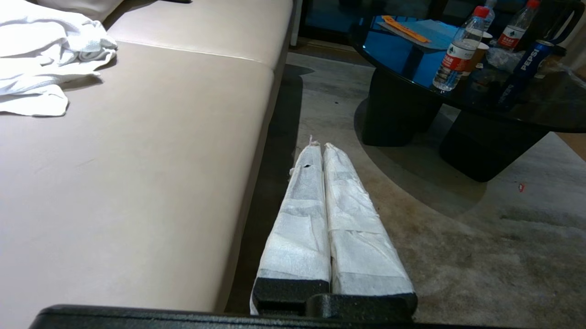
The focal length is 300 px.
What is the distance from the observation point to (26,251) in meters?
0.320

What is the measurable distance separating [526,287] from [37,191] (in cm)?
124.5

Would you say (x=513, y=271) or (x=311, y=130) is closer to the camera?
(x=513, y=271)

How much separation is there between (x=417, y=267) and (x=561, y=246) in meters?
0.611

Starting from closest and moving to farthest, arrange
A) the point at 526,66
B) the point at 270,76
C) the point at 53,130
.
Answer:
1. the point at 53,130
2. the point at 270,76
3. the point at 526,66

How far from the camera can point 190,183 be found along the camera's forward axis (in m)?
0.433

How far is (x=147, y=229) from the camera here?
36.0cm

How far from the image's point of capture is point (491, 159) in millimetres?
1199

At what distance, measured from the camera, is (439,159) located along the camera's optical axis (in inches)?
53.50

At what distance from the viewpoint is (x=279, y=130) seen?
1.363m

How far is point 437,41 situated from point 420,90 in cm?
53.2

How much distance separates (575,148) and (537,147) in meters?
0.255

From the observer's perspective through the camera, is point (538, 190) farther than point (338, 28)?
No

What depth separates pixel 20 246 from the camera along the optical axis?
1.061 ft

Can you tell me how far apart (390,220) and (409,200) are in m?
0.151

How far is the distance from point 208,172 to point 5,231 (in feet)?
0.796

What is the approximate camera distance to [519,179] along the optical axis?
133.4 centimetres

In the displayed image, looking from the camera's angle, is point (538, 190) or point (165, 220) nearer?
point (165, 220)

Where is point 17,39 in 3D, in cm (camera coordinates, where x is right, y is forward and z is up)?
(-54.1, 57.1, 25.6)

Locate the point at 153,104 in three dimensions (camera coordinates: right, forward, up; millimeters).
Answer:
(-271, 567, 127)

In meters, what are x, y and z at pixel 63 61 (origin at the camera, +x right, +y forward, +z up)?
(-0.476, 0.603, 0.227)

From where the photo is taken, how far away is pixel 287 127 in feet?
4.564

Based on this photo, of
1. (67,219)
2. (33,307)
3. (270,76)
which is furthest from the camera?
(270,76)
